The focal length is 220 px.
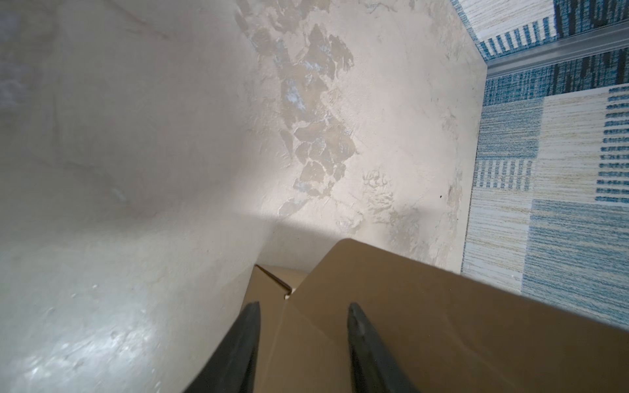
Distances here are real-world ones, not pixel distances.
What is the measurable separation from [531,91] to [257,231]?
68.2 centimetres

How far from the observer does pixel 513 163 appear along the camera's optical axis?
20.09 inches

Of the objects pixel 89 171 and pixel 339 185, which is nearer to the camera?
pixel 89 171

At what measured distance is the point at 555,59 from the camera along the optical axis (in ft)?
1.540

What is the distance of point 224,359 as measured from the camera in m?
0.065

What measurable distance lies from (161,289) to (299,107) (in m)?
0.160

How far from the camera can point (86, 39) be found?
0.354 feet

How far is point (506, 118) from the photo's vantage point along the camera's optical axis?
0.524 m

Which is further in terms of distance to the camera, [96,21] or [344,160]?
[344,160]

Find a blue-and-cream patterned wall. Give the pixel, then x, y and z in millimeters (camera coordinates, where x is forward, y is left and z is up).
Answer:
(561, 177), at (455, -534, 26)

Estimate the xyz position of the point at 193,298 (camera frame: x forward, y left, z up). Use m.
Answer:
(0.148, 0.074, -0.068)

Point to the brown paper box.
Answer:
(442, 323)

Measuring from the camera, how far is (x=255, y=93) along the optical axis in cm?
16.4

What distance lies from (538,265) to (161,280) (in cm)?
68.6

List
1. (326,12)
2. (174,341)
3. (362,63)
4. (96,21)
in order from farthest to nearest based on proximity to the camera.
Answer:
(362,63) > (326,12) > (174,341) > (96,21)

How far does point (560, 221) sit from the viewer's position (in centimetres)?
45.1

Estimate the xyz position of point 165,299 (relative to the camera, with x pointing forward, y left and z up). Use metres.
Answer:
(0.138, 0.087, -0.064)

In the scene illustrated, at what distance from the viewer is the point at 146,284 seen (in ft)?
0.431

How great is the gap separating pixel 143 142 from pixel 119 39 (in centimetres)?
5.0

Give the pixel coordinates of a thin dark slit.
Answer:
(273, 277)

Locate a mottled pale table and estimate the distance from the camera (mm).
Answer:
(170,170), 134 mm
